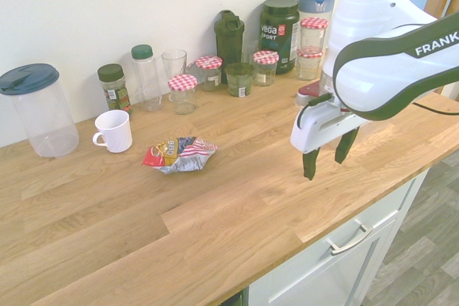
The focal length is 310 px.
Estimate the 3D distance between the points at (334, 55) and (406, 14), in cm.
10.3
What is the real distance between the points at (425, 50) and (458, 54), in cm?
2.7
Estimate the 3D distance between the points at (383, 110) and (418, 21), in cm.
13.4
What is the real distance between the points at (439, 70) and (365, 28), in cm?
14.7
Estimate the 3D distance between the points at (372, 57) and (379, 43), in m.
0.016
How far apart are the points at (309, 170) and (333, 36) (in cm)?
25.4
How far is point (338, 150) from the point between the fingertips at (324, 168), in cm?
4.8
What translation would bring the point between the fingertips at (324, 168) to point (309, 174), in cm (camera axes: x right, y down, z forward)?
-4.0, 0.8, -3.0
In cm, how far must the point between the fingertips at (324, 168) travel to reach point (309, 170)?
5.8
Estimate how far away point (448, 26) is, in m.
0.291
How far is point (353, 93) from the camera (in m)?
0.372
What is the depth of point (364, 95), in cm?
36.2
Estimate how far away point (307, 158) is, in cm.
58.5
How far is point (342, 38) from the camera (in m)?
0.454
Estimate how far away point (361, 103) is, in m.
0.370
